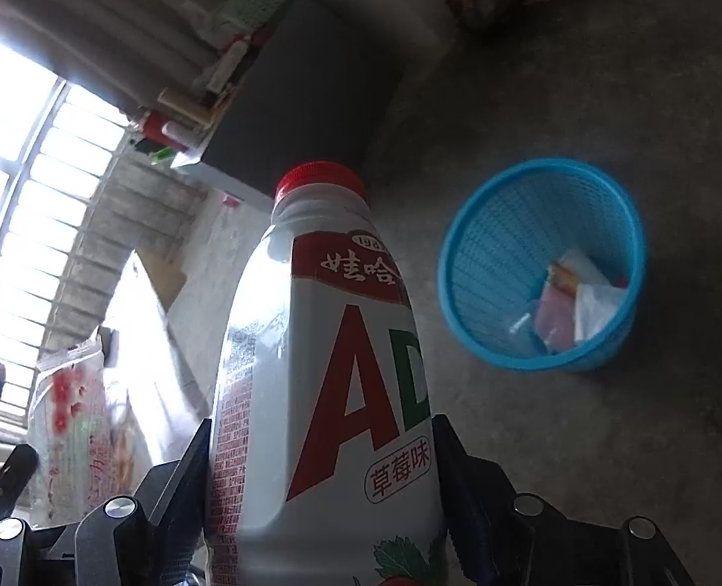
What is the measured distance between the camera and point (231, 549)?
0.072 meters

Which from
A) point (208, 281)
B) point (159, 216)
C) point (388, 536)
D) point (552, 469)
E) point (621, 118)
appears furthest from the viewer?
point (159, 216)

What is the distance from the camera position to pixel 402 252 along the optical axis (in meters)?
0.856

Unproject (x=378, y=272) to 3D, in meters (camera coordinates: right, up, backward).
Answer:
(0.005, 0.006, -0.117)

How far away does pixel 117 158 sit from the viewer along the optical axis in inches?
69.95

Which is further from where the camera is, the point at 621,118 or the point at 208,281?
the point at 208,281

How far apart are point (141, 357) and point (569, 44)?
1010mm

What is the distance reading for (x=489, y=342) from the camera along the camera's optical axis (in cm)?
50.2

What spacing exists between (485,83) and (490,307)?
61.3cm

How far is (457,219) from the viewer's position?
52.0cm

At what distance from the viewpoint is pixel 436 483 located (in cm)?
8.9

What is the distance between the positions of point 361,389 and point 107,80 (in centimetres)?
121.3

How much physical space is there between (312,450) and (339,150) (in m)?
1.064

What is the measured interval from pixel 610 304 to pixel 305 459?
17.51 inches

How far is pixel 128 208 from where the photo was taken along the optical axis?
1906 mm

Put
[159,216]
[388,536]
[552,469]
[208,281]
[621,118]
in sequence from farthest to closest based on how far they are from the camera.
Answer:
[159,216]
[208,281]
[621,118]
[552,469]
[388,536]

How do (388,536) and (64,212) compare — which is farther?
(64,212)

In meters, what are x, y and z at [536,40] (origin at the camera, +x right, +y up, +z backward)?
(0.427, 0.611, -0.778)

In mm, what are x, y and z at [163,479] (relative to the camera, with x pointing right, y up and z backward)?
(-48, -45, -83)

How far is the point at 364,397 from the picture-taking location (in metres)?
0.091

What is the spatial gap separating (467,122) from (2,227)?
216.0cm

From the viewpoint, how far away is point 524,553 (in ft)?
0.200

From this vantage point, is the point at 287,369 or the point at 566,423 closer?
the point at 287,369
